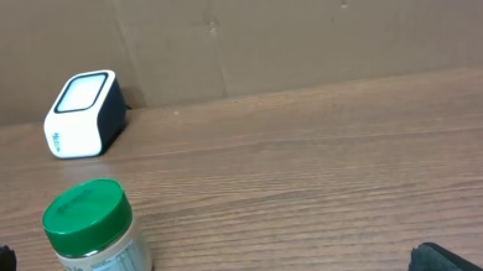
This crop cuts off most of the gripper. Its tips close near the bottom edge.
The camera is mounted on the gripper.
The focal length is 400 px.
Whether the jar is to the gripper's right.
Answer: No
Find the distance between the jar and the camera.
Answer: Roughly 29.1 centimeters.
